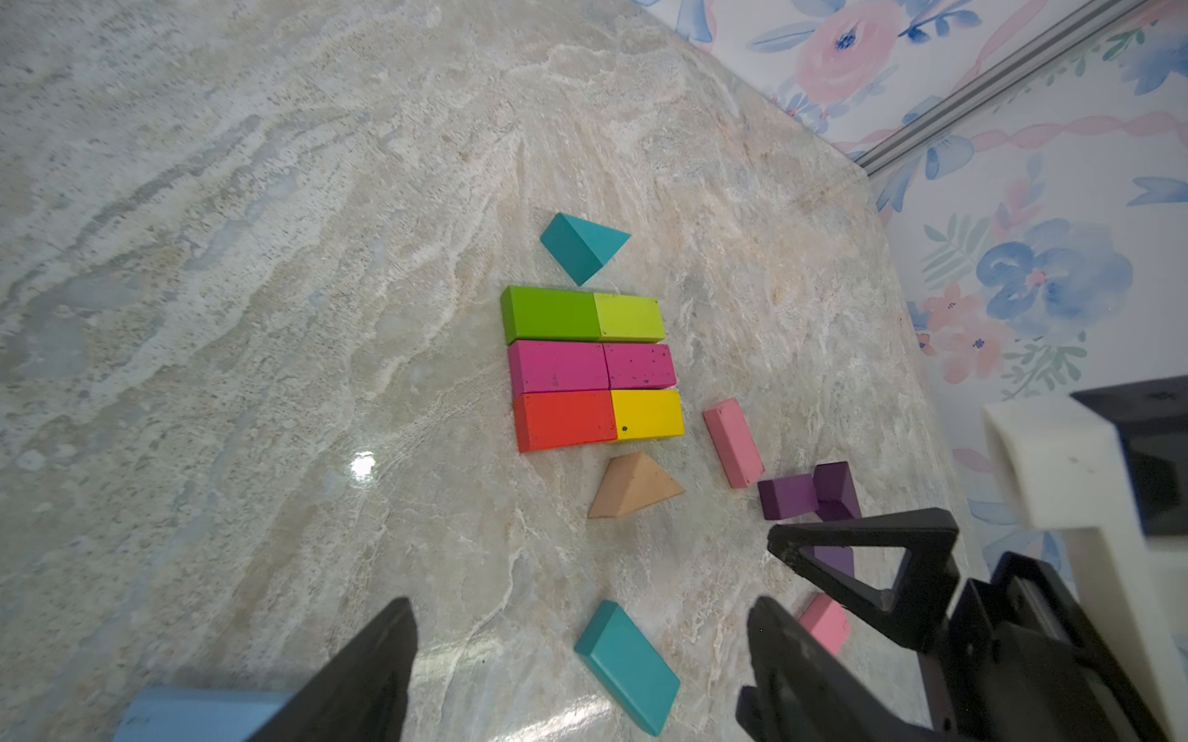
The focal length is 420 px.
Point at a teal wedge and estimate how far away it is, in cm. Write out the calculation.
Position in the image: (582, 247)
Endpoints: (557, 214), (606, 263)
Size in the image = sqrt((606 - 557)^2 + (263 - 214)^2) = 69 px
Actual size ≈ 4.1 cm
Distance from the camera = focal length * actual size / size in the image = 420 * 4.1 / 69 = 25.0 cm
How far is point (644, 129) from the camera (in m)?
0.380
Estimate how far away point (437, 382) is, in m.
0.217
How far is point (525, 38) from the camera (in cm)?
32.4
